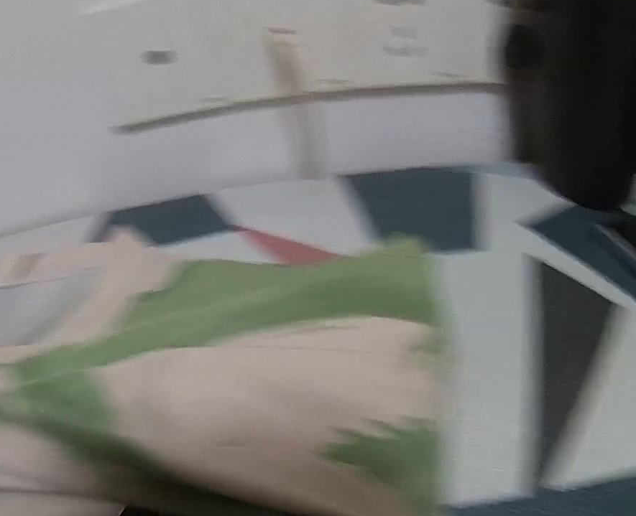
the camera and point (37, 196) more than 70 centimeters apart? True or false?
False.
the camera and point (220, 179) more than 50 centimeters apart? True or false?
False.
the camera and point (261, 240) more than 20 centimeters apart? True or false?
True.
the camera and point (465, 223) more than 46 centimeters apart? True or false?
False.
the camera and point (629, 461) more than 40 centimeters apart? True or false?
False.
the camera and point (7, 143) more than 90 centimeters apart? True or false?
False.
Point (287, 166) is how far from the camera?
41 centimeters.
